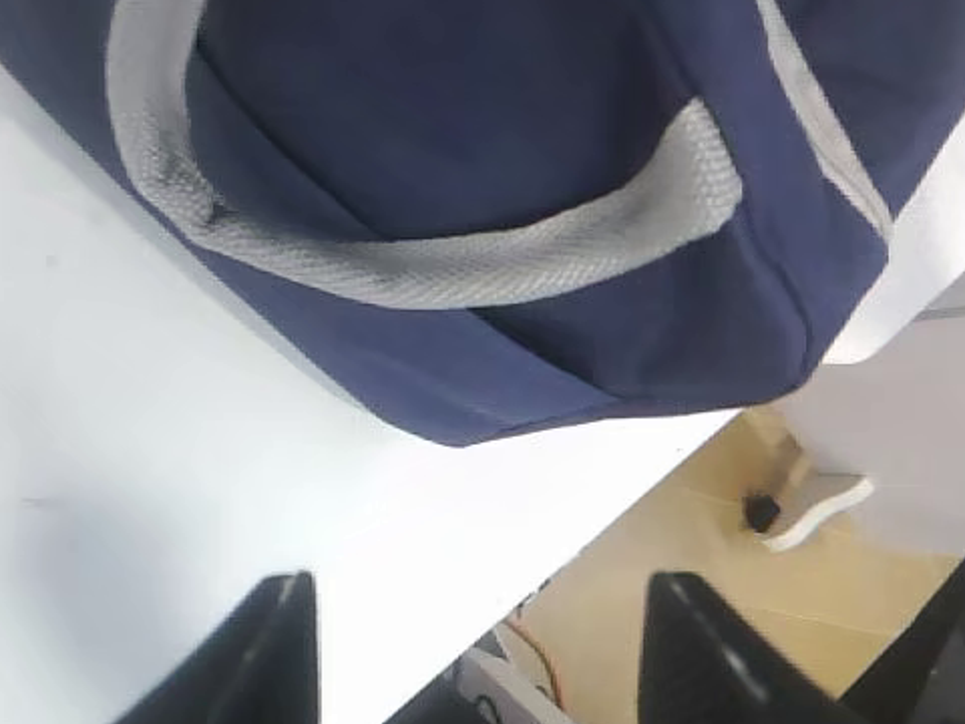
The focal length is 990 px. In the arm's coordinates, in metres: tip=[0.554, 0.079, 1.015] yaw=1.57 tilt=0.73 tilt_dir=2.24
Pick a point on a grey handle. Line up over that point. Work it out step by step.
Grey handle: pixel (425, 256)
Going straight down, the gripper lands at: (46, 518)
Offset right in the image ≈ 0.031 m
Offset up in the image ≈ 0.060 m
Image right, in the arm's axes = (cos(yaw), sin(yaw)) = (cos(1.57), sin(1.57)) = (0.001, 1.000)
Image up, in the arm's axes = (-sin(yaw), cos(yaw)) = (-1.000, 0.001)
Move = offset right × image right + offset up × image up = 0.031 × (0.001, 1.000) + 0.060 × (-1.000, 0.001) = (-0.060, 0.031) m
Goal = tip + move = (0.554, 0.079) + (-0.060, 0.031) = (0.494, 0.110) m
Distance to move = √((-0.060)² + 0.031²) = 0.068 m
Lined up already (within 0.02 m)? 0.068 ≥ 0.02, so no
